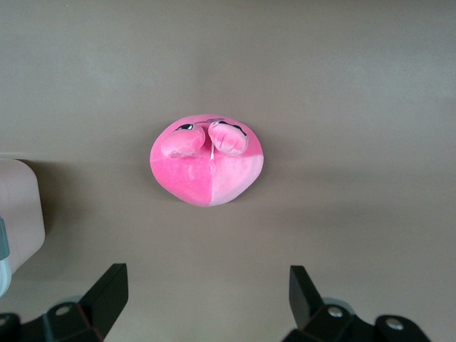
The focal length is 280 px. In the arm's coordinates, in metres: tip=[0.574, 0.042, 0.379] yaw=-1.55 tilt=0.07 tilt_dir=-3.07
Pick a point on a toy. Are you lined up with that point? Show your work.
Toy: at (206, 158)
Where the gripper would land: (220, 181)
Offset right in the image ≈ -0.018 m
Offset up in the image ≈ 0.036 m
Image right, in the arm's axes = (cos(yaw), sin(yaw)) = (cos(-1.55), sin(-1.55)) = (0.021, -1.000)
Image up, in the arm's axes = (-sin(yaw), cos(yaw)) = (1.000, 0.021)
Move = offset right × image right + offset up × image up = -0.018 × (0.021, -1.000) + 0.036 × (1.000, 0.021) = (0.036, 0.019) m
Goal = tip + move = (0.574, 0.042) + (0.036, 0.019) = (0.610, 0.061) m
Distance to move = √(0.036² + 0.019²) = 0.041 m
Lined up (within 0.02 m)? 0.041 ≥ 0.02, so no
